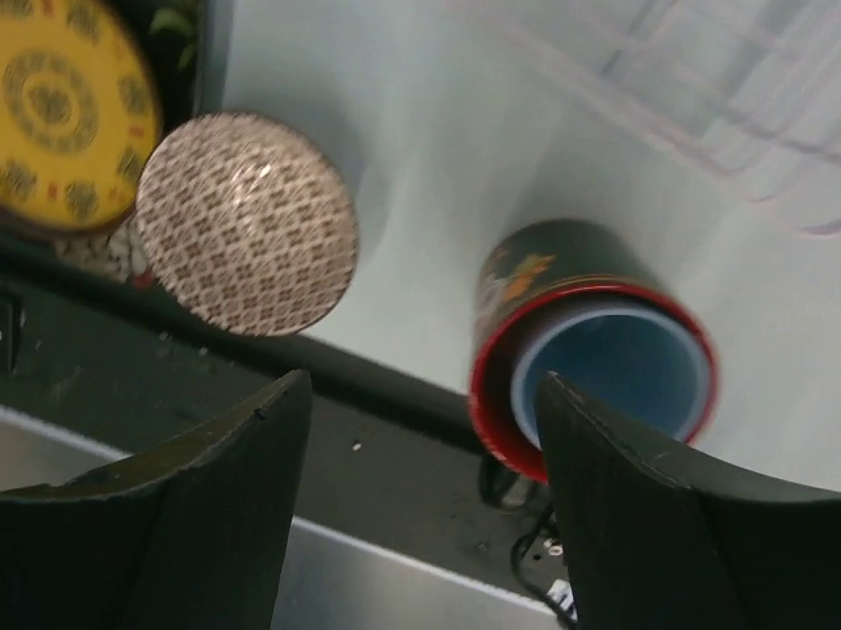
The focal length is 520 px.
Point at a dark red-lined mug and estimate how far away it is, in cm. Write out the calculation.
Location: (570, 307)
Opposite edges: (472, 370), (689, 312)
Size in the image = √((689 - 472)² + (370 - 312)²) = 225 px
True size ≈ 8.8 cm
Distance = focal length · true size / size in the image = 520 · 8.8 / 225 = 20.3 cm
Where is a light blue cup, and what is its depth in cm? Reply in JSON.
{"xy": [623, 351], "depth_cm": 25.8}
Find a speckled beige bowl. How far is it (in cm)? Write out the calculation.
Location: (212, 213)
Opposite edges: (247, 114), (247, 334)
Size in the image = 334 - 114 = 220 px
True size ≈ 11.2 cm
Distance = focal length · true size / size in the image = 520 · 11.2 / 220 = 26.5 cm
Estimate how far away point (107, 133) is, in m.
0.30
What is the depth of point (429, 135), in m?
0.29
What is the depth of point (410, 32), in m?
0.27
